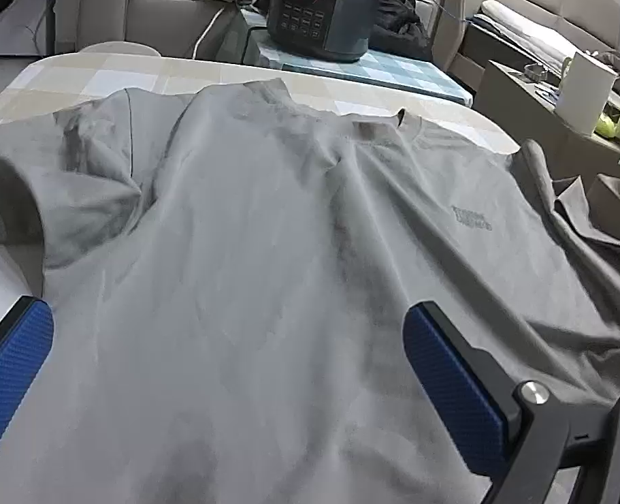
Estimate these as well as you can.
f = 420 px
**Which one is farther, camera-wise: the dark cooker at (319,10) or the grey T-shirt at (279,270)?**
The dark cooker.

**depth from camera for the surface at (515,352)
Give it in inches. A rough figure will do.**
11 inches.

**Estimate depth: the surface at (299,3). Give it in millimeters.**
964 millimeters.

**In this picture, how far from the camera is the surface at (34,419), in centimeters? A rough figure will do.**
15 centimeters.

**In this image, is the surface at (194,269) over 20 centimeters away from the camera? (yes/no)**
Yes.

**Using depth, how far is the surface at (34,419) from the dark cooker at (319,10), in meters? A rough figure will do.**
1.09 meters.

